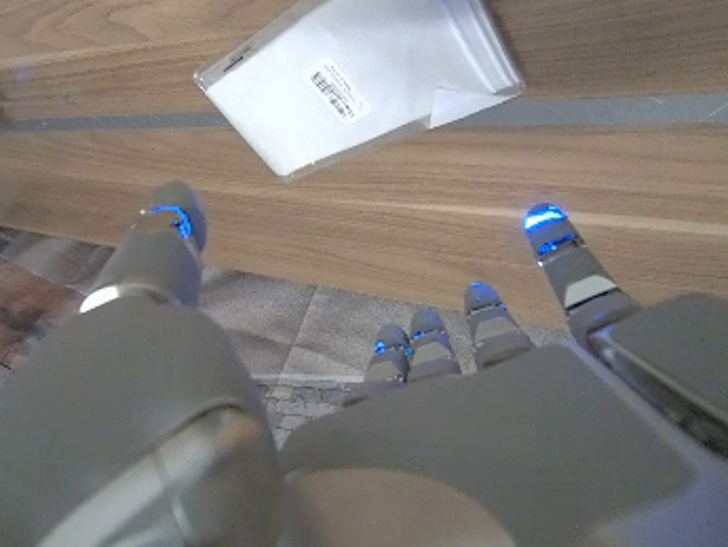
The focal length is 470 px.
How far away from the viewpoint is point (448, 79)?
0.306 meters

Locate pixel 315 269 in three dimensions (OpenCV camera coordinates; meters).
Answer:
(-0.067, -0.006, 0.603)

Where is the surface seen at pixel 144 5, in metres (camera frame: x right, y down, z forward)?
(-0.175, -0.196, 0.345)

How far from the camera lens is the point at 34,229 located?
838 millimetres

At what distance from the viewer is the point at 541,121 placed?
33.5 centimetres

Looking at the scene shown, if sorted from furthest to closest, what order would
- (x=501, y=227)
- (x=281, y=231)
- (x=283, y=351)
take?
(x=283, y=351), (x=281, y=231), (x=501, y=227)

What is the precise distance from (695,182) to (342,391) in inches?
15.80

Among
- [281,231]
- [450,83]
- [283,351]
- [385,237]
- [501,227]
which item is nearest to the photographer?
[450,83]

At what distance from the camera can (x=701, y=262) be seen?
39.7 cm

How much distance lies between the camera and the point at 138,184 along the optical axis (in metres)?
0.575

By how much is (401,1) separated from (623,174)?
193mm

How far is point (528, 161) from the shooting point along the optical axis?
364mm

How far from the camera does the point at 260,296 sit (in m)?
0.678

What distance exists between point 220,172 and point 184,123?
0.213 ft

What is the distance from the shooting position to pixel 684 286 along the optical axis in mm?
424

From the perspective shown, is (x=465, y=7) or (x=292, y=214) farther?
(x=292, y=214)

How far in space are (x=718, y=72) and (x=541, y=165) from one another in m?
0.108

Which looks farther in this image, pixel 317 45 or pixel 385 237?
pixel 385 237

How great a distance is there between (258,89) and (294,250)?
245mm

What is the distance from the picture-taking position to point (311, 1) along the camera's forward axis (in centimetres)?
29.6

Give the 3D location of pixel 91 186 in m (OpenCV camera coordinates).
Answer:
(-0.393, -0.115, 0.622)

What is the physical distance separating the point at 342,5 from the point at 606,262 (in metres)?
0.296

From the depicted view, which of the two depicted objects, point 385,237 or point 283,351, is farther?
point 283,351
